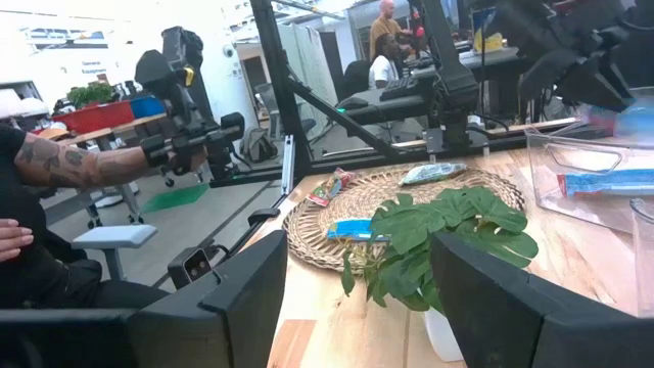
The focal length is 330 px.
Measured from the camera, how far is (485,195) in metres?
0.243

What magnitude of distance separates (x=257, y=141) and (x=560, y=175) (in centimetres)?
476.7

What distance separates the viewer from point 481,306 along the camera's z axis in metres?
0.077

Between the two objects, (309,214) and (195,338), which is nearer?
(195,338)

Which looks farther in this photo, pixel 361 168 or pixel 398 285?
pixel 361 168

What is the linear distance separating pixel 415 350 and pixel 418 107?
1.063 m

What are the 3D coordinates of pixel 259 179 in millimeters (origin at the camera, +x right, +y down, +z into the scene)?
(-187, -18, 895)

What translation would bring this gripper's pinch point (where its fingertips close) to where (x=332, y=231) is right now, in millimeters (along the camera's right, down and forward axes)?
(-5, 47, 376)

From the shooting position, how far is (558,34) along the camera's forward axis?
0.424 metres

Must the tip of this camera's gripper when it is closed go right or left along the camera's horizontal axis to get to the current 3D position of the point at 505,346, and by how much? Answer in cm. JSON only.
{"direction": "right", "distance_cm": 2.6}

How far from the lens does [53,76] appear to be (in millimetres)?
3693

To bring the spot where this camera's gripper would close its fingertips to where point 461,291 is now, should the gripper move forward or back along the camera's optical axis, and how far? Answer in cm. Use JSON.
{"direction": "back", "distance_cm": 2.3}

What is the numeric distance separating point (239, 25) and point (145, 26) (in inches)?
47.82

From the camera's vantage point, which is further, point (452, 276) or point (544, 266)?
point (544, 266)

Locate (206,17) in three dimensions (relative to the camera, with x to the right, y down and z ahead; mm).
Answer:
(-1655, -2286, 4496)

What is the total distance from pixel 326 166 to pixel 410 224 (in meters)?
0.609

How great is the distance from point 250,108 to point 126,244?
4.556 m

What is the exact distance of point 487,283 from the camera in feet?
0.244

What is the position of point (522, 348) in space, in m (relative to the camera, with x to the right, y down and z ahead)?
(0.037, 0.031, 0.064)

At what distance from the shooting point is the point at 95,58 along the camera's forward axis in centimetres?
396.9

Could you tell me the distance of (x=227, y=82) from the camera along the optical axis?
476.2 cm

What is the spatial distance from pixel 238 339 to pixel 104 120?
372.3 centimetres

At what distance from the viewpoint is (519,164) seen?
24.06 inches

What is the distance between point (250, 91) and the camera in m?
4.982

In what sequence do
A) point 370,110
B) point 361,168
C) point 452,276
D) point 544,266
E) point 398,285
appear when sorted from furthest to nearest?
1. point 370,110
2. point 361,168
3. point 544,266
4. point 398,285
5. point 452,276

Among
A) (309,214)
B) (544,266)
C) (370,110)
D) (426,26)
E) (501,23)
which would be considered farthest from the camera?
(370,110)

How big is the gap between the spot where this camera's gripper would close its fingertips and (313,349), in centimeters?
24.9
